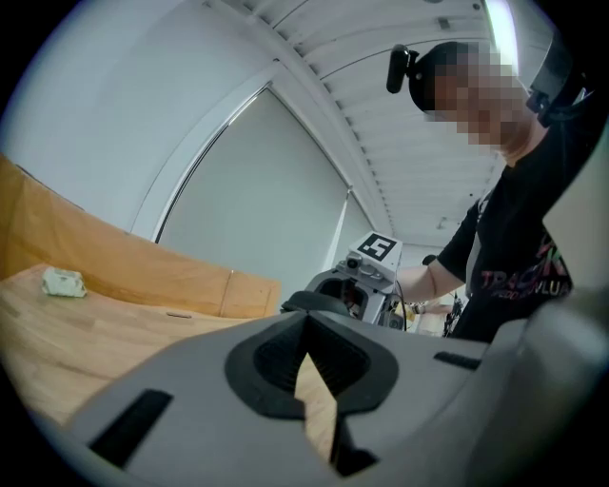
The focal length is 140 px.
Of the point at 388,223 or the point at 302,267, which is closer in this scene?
the point at 302,267

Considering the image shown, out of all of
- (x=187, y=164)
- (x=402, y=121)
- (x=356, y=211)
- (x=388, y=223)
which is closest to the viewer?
(x=187, y=164)

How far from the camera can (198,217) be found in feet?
2.395

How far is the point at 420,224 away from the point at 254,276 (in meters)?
3.378

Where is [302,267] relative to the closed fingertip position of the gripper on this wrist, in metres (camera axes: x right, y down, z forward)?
(-0.024, 0.219, 1.348)

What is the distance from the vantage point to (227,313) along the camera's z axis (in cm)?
69.5

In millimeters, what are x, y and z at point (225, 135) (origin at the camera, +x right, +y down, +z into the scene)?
(-530, -715, 768)

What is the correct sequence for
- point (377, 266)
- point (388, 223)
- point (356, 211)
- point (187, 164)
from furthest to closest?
point (388, 223)
point (356, 211)
point (187, 164)
point (377, 266)

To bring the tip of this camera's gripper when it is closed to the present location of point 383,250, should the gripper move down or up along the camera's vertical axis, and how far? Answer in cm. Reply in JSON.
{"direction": "up", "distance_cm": 3.8}

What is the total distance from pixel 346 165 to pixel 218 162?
5.260 feet

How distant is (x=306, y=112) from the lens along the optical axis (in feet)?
3.877

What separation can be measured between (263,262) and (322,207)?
3.071 ft

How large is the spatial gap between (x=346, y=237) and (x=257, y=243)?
1469mm

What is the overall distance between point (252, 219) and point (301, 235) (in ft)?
1.766

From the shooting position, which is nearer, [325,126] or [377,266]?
[377,266]

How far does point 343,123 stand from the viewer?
4.428ft

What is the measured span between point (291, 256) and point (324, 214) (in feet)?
2.186

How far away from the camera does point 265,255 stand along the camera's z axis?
111.9 centimetres

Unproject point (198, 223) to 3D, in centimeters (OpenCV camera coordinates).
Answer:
(-61.8, -10.7, 73.2)

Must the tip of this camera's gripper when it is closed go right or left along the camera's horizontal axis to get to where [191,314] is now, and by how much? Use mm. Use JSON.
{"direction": "left", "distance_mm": 530}

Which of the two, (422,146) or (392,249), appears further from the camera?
(422,146)

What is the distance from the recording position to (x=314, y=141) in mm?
1452

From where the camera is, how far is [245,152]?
2.948 ft

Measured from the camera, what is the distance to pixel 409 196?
209.6 centimetres

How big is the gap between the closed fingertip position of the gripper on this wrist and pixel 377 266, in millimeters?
142

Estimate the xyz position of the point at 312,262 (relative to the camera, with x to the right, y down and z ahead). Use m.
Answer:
(0.099, 0.231, 1.577)

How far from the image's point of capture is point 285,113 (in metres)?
1.115
